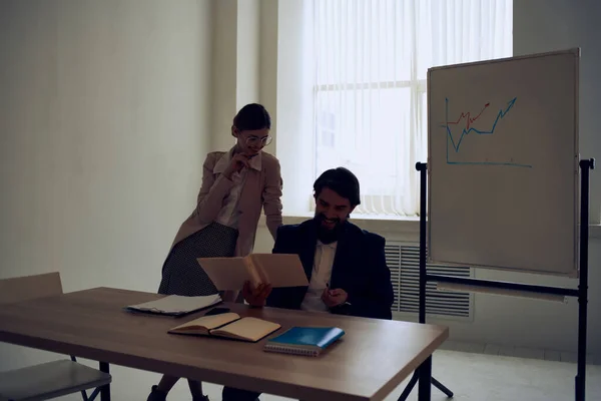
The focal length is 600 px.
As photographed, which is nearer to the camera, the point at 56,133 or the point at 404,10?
the point at 56,133

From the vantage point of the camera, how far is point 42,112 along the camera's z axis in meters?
3.06

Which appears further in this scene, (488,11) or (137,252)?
(488,11)

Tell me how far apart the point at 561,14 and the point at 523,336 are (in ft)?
7.17

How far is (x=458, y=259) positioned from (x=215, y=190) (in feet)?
3.93

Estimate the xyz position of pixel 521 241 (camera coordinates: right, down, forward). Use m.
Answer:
(0.98, 0.18, 2.66)

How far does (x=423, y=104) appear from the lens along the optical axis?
4.78 meters

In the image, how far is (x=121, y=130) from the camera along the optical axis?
11.8 ft

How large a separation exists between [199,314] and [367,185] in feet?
10.4

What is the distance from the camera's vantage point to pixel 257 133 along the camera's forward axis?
2.48 m

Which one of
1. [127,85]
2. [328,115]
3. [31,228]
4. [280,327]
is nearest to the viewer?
[280,327]

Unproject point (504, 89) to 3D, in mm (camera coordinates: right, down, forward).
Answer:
(920, -500, 2699)

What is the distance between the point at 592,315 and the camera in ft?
12.9

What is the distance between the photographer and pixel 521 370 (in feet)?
11.9

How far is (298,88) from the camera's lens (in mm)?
5094

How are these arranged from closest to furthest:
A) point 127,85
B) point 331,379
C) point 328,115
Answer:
point 331,379, point 127,85, point 328,115

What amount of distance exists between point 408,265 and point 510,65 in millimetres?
2064

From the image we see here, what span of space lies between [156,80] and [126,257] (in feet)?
3.83

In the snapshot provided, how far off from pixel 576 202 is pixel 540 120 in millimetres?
380

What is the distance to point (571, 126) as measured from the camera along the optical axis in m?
2.52

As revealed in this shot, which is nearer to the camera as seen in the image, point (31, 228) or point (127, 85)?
point (31, 228)

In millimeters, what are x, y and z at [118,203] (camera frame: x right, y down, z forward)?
(-1097, 15, 3607)

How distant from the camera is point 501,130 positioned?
8.85ft
